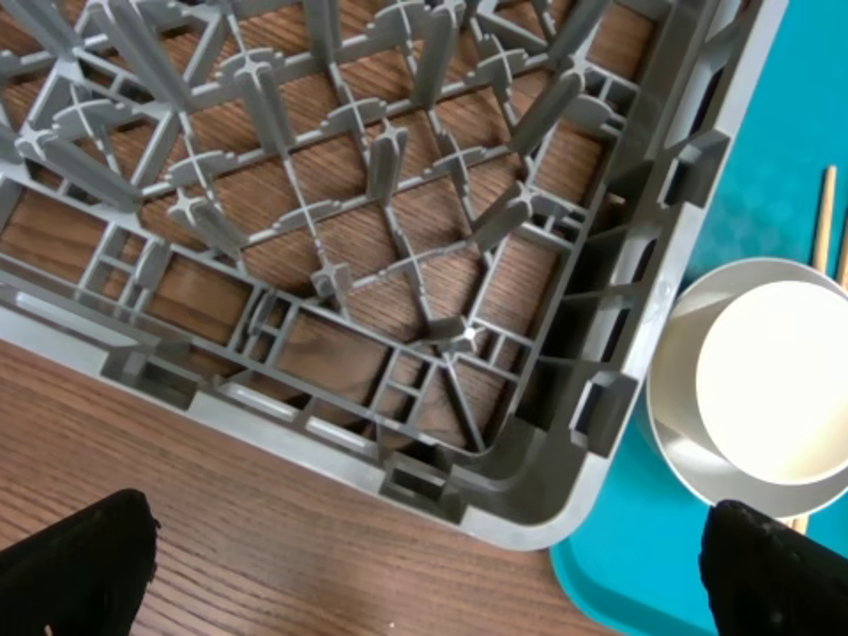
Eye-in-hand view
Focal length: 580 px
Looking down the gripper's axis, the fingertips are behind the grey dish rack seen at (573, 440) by 10.0 centimeters.
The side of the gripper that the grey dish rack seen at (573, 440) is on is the right.
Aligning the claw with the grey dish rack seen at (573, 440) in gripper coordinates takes 5.3 centimeters right and 6.1 centimeters down.
